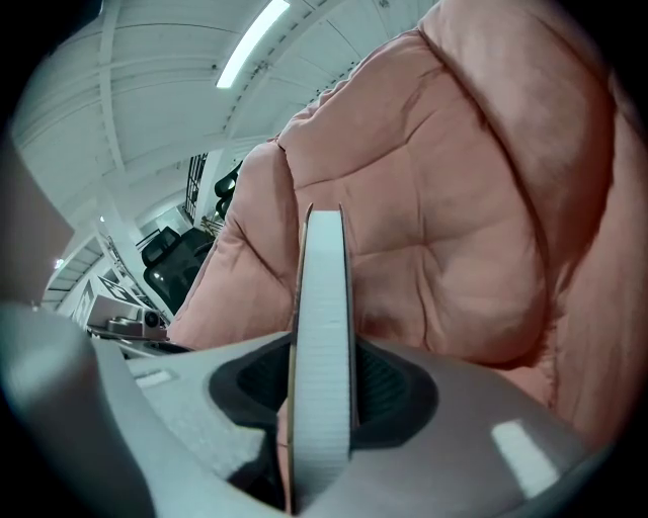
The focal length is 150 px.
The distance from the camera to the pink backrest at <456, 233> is 0.124 meters.
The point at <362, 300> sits 0.211 meters from the camera.
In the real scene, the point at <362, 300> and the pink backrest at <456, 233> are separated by 0.142 meters, point to point.
